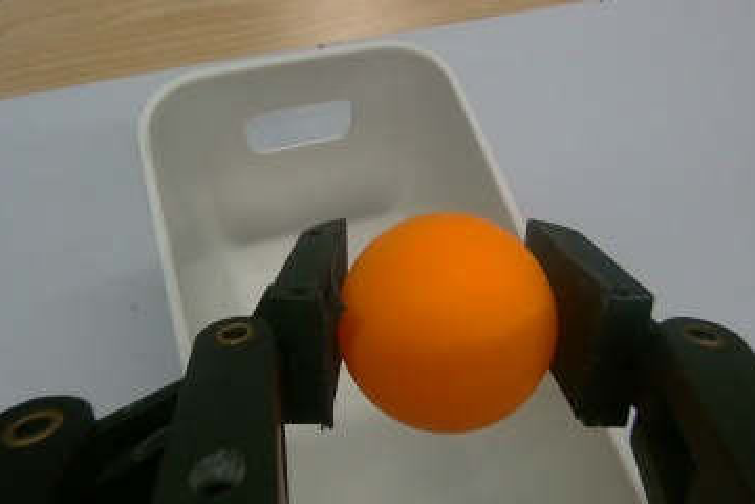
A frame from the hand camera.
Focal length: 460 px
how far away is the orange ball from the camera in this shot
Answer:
The camera is separated from the orange ball by 8.1 cm.
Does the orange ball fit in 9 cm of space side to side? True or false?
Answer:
true
